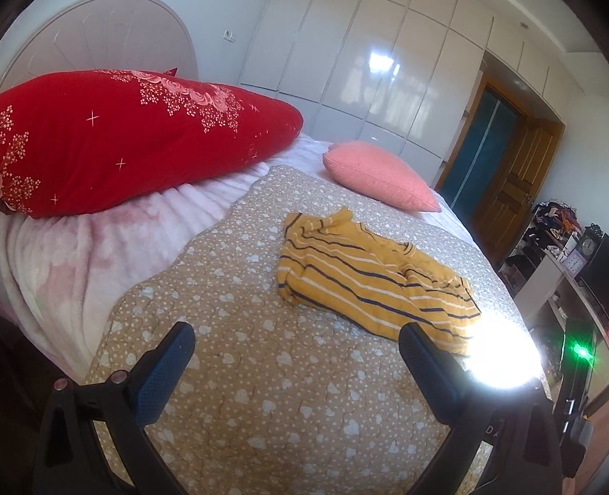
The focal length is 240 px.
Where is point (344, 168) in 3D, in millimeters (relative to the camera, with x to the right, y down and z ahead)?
(122, -238, 702)

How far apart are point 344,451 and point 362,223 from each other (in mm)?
465

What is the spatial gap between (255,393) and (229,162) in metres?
0.475

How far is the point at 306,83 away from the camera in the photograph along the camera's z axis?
6.234 ft

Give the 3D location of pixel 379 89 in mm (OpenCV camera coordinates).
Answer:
(691, -1432, 1803)

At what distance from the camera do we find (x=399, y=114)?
1889 millimetres

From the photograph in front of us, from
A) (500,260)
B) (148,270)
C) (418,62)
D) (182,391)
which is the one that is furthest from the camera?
(500,260)

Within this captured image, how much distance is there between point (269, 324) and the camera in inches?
10.56

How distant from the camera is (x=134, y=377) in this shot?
0.058 m

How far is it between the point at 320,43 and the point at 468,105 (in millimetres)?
1879

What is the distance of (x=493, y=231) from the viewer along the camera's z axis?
93.78 inches

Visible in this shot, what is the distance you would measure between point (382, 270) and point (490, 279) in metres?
0.560

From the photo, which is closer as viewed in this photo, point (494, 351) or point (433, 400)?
point (433, 400)

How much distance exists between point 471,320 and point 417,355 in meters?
0.394

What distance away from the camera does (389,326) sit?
300mm

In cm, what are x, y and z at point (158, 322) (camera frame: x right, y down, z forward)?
(-15.1, 7.8, 21.1)

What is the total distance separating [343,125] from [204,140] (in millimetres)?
1965

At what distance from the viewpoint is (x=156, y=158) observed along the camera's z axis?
34.5 centimetres

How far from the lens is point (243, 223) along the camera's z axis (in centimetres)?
41.1

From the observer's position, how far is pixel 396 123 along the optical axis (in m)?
1.944

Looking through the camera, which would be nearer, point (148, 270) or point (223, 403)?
point (223, 403)

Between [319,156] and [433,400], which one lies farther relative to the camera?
[319,156]

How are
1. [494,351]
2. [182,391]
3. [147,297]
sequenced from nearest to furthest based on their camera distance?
1. [182,391]
2. [147,297]
3. [494,351]
